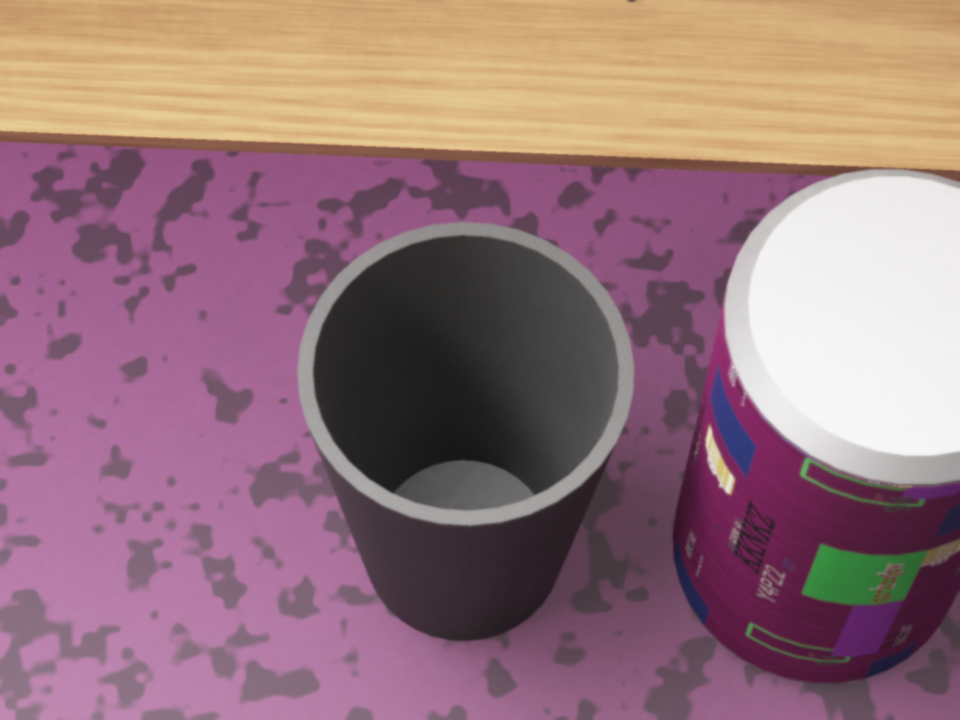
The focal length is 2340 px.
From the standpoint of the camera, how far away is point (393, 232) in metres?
0.577

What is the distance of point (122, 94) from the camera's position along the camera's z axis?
0.588 metres

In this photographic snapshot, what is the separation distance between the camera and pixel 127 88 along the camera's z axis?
23.17 inches

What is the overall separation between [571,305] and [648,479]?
87 mm

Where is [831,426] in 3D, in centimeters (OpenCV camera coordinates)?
(6.3, 1.2, 42.1)

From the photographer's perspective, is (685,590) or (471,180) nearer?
(685,590)

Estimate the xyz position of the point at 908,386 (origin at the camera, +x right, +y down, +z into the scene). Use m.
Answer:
(0.078, 0.005, 0.425)

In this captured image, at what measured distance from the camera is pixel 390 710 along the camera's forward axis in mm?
523

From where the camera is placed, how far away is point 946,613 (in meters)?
0.521

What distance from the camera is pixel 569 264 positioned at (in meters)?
0.467

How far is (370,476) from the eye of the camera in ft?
1.714

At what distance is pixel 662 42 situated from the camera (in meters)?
0.596

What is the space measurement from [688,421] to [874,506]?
12.7 centimetres

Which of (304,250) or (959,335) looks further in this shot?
(304,250)

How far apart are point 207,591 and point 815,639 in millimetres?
139

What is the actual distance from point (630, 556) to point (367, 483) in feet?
0.370
